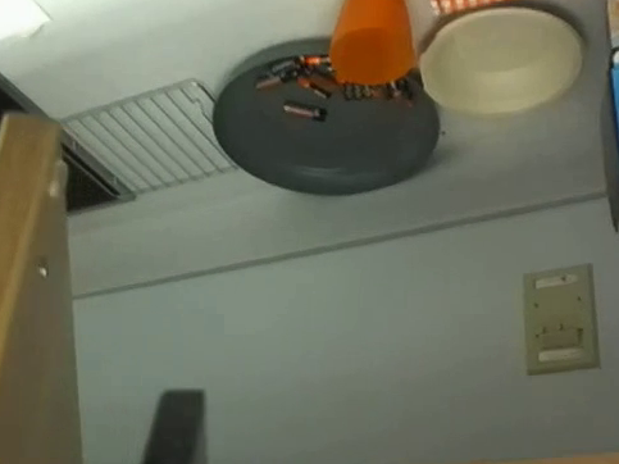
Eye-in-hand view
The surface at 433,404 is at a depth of 988 mm.
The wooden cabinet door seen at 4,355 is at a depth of 266 mm.
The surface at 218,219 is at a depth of 1275 mm.
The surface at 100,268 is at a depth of 1345 mm.
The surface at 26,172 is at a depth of 293 mm.
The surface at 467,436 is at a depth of 952 mm.
